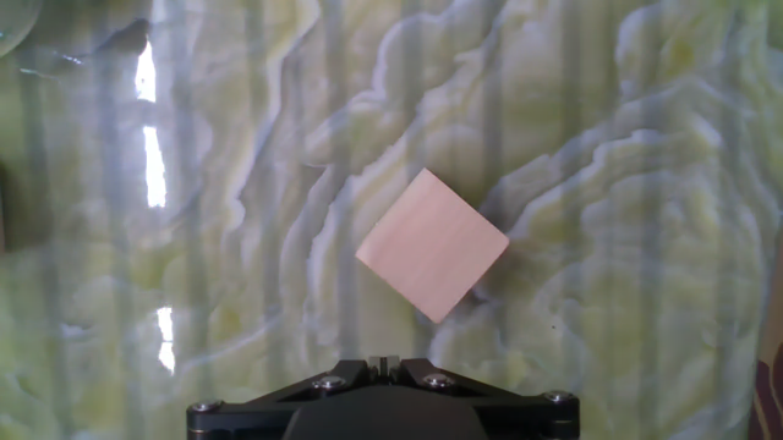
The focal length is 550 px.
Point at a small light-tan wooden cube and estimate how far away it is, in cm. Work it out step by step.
Location: (433, 245)
Edge pixels: (395, 289), (468, 204)
Span in the image = sqrt((468 - 395)^2 + (289 - 204)^2) = 112 px
Real span ≈ 5.0 cm
Depth = focal length * real span / span in the image = 550 * 5.0 / 112 = 24.6 cm
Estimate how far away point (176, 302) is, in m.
0.297
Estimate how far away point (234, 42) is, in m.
0.282
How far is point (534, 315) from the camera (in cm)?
29.4
